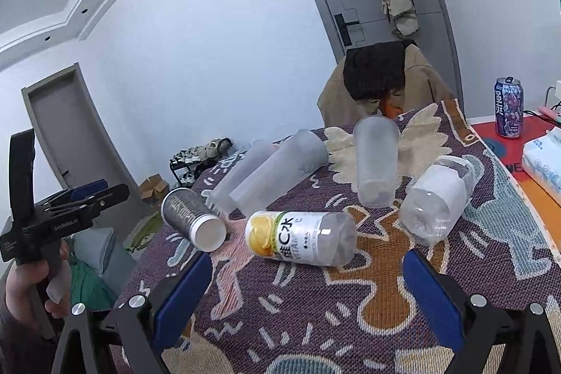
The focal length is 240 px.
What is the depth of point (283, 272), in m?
0.29
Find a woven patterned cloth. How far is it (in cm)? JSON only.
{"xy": [279, 342], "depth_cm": 20.7}
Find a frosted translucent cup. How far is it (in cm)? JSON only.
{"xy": [377, 134], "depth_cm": 38.0}
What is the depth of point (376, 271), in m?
0.25
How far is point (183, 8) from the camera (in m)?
1.35
